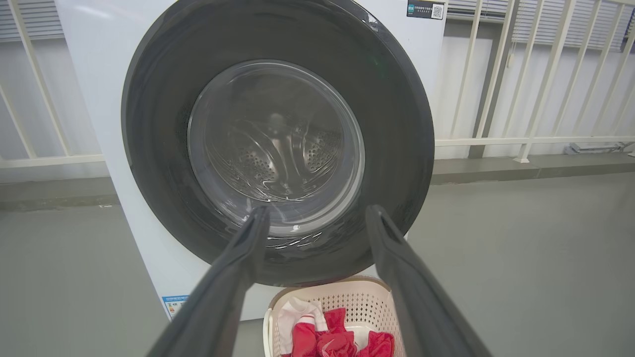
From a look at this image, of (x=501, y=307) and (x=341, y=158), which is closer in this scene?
(x=341, y=158)

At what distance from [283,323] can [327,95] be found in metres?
0.507

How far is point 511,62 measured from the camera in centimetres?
146.5

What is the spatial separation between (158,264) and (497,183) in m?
1.812

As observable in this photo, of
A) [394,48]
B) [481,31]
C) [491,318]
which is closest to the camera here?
[394,48]

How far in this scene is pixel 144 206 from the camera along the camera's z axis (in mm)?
461

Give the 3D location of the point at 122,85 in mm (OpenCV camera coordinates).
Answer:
(-320, -176, 374)

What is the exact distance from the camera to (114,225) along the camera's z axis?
1084mm

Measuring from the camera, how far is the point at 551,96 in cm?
154.1

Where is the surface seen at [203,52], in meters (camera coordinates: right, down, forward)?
(-0.174, -0.211, 0.351)

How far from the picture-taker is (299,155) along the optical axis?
19.85 inches

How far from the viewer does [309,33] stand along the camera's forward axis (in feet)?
1.043

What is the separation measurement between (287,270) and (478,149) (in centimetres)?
185.1

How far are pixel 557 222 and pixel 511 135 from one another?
811mm

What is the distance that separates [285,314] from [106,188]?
132.0cm

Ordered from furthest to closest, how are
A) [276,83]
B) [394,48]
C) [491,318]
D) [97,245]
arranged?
[97,245]
[491,318]
[276,83]
[394,48]

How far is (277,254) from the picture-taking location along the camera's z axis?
0.488 meters

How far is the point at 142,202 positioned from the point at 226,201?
156 mm

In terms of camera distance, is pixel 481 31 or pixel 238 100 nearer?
pixel 238 100

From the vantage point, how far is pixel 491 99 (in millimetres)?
1588

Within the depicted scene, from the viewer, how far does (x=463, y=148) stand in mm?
1752

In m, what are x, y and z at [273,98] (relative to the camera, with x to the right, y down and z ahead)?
(-0.082, -0.170, 0.431)
